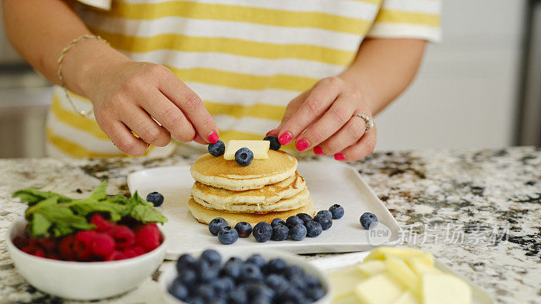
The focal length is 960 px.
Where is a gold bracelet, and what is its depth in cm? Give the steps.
Location: (61, 70)
Opposite edges: (74, 110), (79, 36)
Size in the image = sqrt((79 - 74)^2 + (110 - 36)^2) = 74 px
True size: about 7.4 cm
Distance from the camera = focal length * true size / size in the image = 960 * 7.4 / 74 = 96.0 cm
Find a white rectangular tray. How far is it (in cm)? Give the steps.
Location: (319, 189)
Opposite edges: (130, 189), (394, 219)
Size in the image = sqrt((394 - 130)^2 + (219 - 189)^2) = 266 px
True size: about 24.6 cm
Distance from the camera = focal length * true size / size in the image = 960 * 24.6 / 266 = 88.8 cm
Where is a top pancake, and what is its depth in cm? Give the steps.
Location: (243, 174)
Opposite edges: (191, 174), (296, 168)
Size in the image = sqrt((296 - 191)^2 + (174 - 168)^2) = 105 px
True size: about 9.3 cm
Distance from the camera = focal length * true size / size in the image = 960 * 9.3 / 105 = 85.0 cm
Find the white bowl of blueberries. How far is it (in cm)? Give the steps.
Location: (246, 299)
Opposite edges: (163, 295), (328, 302)
Size in the image = sqrt((328 - 163)^2 + (302 - 295)^2) = 165 px
True size: about 10.9 cm
Distance from the camera = focal length * true size / size in the image = 960 * 10.9 / 165 = 63.4 cm
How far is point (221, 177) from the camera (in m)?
0.836
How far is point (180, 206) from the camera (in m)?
0.888
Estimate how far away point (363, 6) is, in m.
1.028
